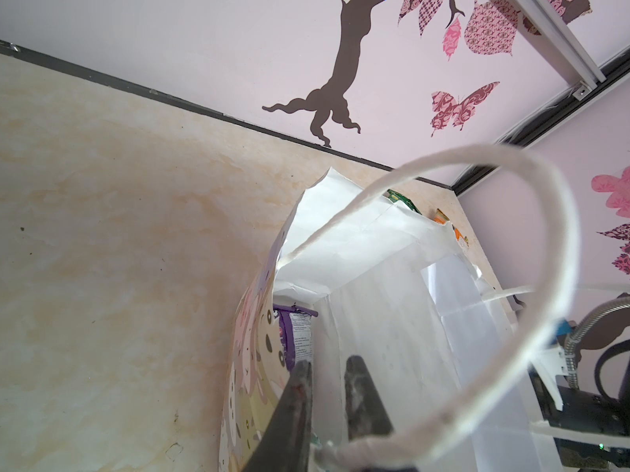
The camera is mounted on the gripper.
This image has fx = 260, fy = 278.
Does the surface at <271, 318> fall at a range of less than 6 cm from the camera? Format: JSON
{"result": false}
Does the surface at <265, 321> fall at a range of less than 31 cm from the camera? Format: JSON
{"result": true}
Does the surface at <158, 442> fall at a range of less than 15 cm from the camera? Format: JSON
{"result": false}
Does the surface at <367, 247> fall at a range of less than 12 cm from the camera? Format: JSON
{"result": false}
